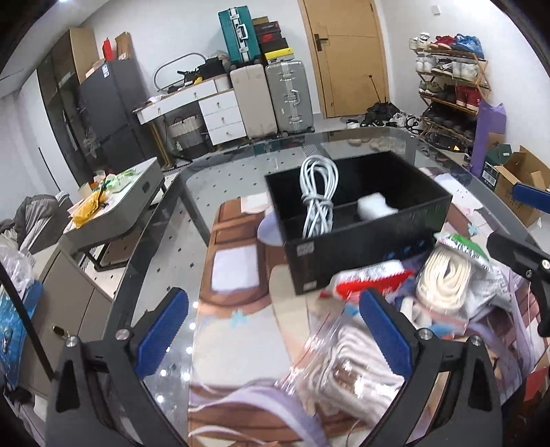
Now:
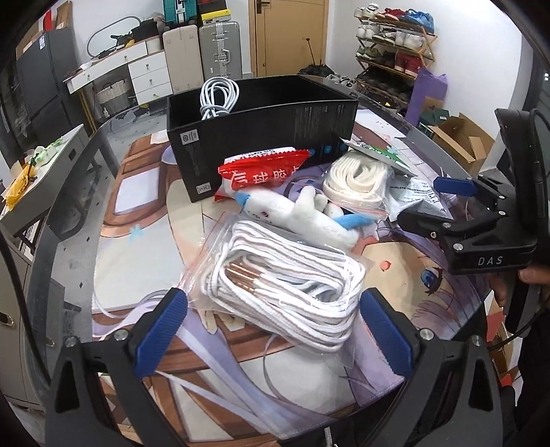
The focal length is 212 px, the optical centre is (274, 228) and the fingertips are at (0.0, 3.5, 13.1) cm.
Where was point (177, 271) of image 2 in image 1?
[284, 364]
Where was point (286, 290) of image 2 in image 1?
[378, 390]
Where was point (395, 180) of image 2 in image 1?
[475, 272]
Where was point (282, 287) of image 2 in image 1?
[375, 388]
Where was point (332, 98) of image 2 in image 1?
[430, 196]
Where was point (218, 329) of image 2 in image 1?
[316, 413]
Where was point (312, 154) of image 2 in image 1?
[408, 250]
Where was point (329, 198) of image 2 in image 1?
[422, 306]
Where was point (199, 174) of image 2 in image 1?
[309, 276]
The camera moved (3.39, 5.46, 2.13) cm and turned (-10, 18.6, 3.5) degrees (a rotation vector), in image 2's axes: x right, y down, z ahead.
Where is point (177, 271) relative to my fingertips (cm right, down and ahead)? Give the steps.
Same point in image 1: (284, 364)
Lens distortion: too large to triangulate
Estimated depth ≈ 14.2 cm
Right of the camera ≈ -7.1 cm
Down from the camera ≈ 3.2 cm
From the fingertips = (right, down, depth) − fingertips = (-7.1, 3.2, 14.2) − (0.0, 3.5, 13.1) = (-7.1, -0.3, 1.1) cm
Would closing now pinch that exact spot? no
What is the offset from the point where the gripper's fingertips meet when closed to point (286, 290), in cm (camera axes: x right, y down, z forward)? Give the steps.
Same point in image 1: (378, 390)
Lens distortion: too large to triangulate
Estimated depth ≈ 11.4 cm
Right of the camera = (x − centre x) × depth ÷ focal length = (286 − 274) × 11.4 ÷ 212 = 0.6 cm
Down from the camera = (y − centre y) × depth ÷ focal length = (290 − 228) × 11.4 ÷ 212 = 3.3 cm
From the fingertips = (right, down, depth) − fingertips = (0.6, 3.3, 11.4) − (0.0, 3.5, 13.1) = (0.6, -0.2, -1.7) cm
Would closing now pinch that exact spot? yes
